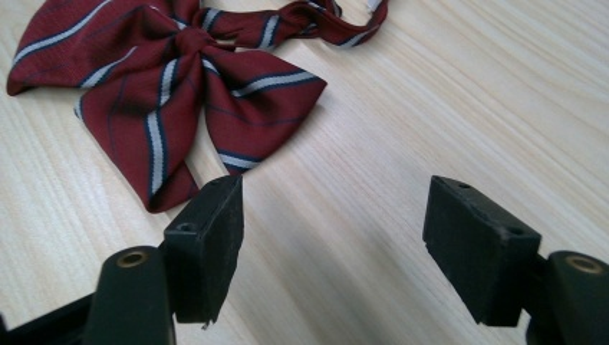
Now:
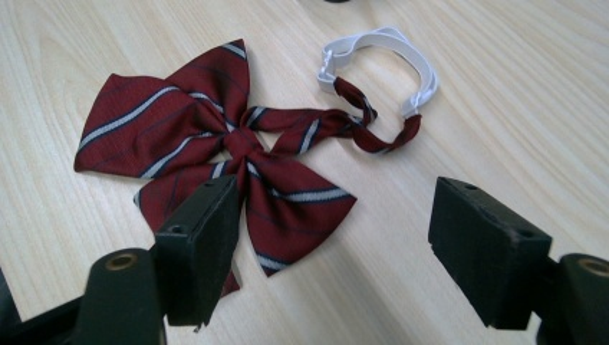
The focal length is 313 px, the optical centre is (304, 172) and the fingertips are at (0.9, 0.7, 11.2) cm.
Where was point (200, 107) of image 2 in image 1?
[148, 10]
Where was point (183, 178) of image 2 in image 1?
[129, 84]
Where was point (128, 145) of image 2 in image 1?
[67, 57]
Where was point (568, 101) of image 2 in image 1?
out of view
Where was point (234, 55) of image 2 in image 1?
out of view
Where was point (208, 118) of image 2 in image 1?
[158, 20]
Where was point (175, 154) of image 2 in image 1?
[121, 61]
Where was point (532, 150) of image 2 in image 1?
[511, 33]
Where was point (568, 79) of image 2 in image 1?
out of view
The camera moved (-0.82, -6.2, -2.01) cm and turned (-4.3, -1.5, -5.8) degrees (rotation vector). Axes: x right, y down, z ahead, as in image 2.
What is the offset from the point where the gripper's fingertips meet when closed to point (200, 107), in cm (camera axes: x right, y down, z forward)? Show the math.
In image 1: (148, 10)
Lens distortion: small
Corrected for the turn = (148, 10) rotated by (4.3, 1.5, 5.8) degrees = (170, -34)
Parallax in y = -34 - 107 = -141 px
Pixels from centre = -34 - 172 = -206 px
Depth = (focal length × move down - pixels from centre × move ahead) / parallax = (313 × (-6.2) - (-206) × (-2.01)) / (-141) = (-1940.6 - 414.06) / (-141) = -2354.66 / (-141) = 16.7 cm
Right of the camera = (x - centre x) × depth / focal length = (200 - 304) × 16.7 / 313 = -5.5 cm
Down from the camera = (y - centre y) × depth / focal length = (107 - 172) × 16.7 / 313 = -3.5 cm
Offset = (right, down, depth) - fingertips = (-5.5, -3.5, 16.7) - (0.9, 0.7, 11.2) = (-6.4, -4.2, 5.5) cm
Would the fingertips close on that exact spot? no
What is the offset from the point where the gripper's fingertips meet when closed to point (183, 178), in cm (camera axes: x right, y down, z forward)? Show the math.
In image 1: (129, 84)
Lens distortion: small
Corrected for the turn = (129, 84) rotated by (4.3, 1.5, 5.8) degrees = (146, 42)
Parallax in y = 42 - 178 = -136 px
Pixels from centre = 42 - 172 = -130 px
Depth = (focal length × move down - pixels from centre × move ahead) / parallax = (313 × (-6.2) - (-130) × (-2.01)) / (-136) = (-1940.6 - 261.3) / (-136) = -2201.9 / (-136) = 16.2 cm
Right of the camera = (x - centre x) × depth / focal length = (183 - 304) × 16.2 / 313 = -6.3 cm
Down from the camera = (y - centre y) × depth / focal length = (178 - 172) × 16.2 / 313 = 0.3 cm
Offset = (right, down, depth) - fingertips = (-6.3, 0.3, 16.2) - (0.9, 0.7, 11.2) = (-7.2, -0.4, 5.0) cm
Would the fingertips close on that exact spot? no
